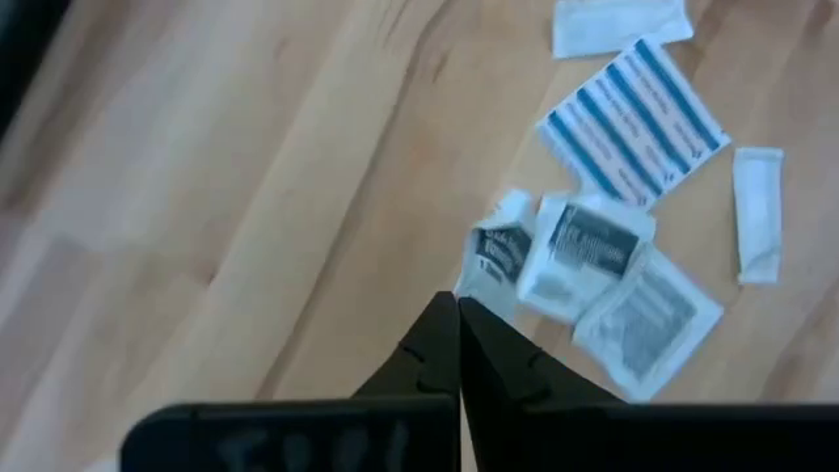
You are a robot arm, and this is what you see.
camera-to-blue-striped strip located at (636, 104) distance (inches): 7
